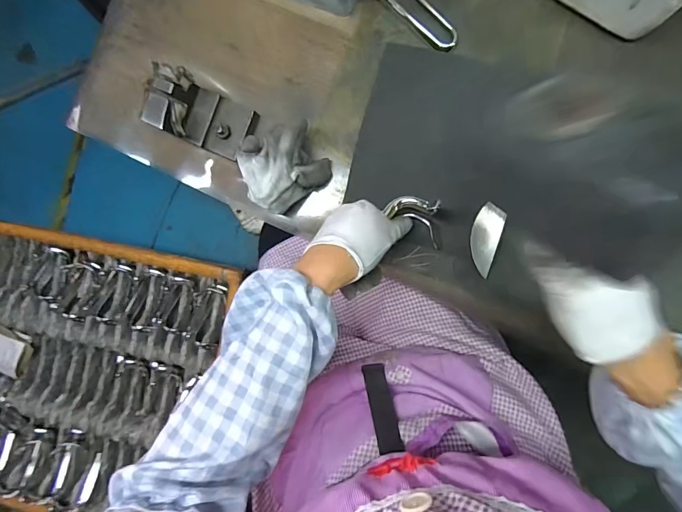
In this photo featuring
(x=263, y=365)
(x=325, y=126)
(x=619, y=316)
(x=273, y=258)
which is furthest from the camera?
(x=273, y=258)

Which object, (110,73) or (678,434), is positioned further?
(110,73)

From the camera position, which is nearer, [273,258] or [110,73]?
[110,73]

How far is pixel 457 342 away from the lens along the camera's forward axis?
1.535 ft

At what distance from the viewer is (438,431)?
0.362 metres

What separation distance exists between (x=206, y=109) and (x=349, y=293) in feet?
0.886

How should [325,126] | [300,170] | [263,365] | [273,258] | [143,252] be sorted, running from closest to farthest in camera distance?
[263,365], [300,170], [325,126], [273,258], [143,252]

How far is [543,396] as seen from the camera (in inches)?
17.87

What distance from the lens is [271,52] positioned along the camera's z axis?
45.2 cm

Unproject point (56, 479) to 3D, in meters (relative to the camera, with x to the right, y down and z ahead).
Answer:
(-0.569, 0.448, 0.777)

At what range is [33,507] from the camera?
2.332 feet

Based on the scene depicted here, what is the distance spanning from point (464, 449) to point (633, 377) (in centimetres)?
18.6

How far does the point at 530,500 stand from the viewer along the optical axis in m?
0.244

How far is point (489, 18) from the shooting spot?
415 millimetres

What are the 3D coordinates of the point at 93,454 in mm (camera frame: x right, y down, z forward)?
(-498, 400, 782)

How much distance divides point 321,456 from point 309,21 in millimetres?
488

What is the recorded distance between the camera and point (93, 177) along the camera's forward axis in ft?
4.359

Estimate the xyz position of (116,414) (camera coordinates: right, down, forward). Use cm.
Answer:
(-44.4, 31.4, 76.9)

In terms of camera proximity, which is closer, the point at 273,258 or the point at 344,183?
the point at 344,183

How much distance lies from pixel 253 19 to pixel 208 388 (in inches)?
16.31

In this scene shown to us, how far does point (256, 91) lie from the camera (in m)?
0.450

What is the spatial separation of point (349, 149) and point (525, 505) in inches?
14.12

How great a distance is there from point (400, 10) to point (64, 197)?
4.508 feet
